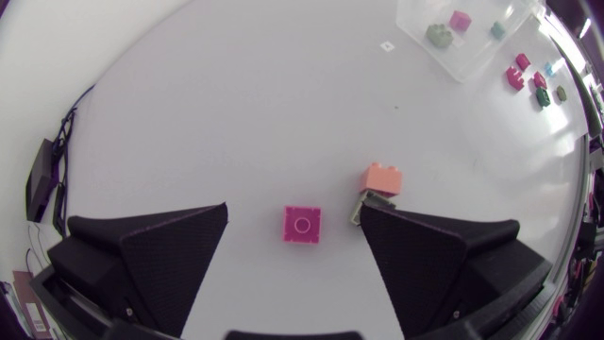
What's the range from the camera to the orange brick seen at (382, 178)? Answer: 165 millimeters
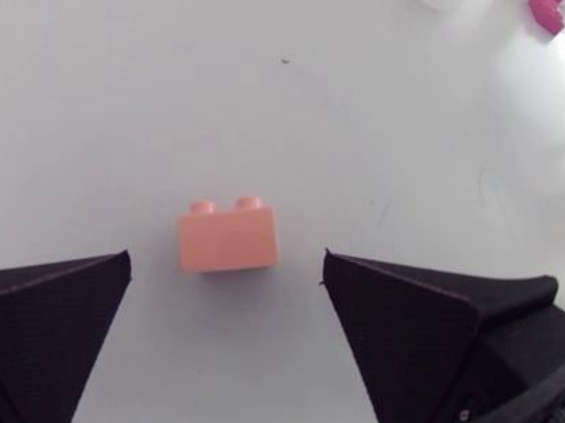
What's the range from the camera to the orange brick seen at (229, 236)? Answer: 99 millimeters
